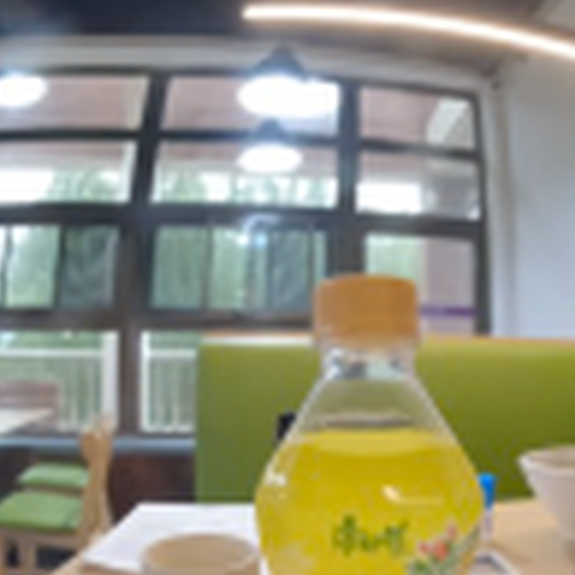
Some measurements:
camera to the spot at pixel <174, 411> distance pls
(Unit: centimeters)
291.1 cm
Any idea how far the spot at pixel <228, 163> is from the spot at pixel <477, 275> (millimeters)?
1720 mm
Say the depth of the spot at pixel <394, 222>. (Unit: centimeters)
316.2 cm
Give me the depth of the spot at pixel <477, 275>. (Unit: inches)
125.2 in
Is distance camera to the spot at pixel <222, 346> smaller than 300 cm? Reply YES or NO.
YES
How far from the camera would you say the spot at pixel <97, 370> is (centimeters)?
290.9 cm
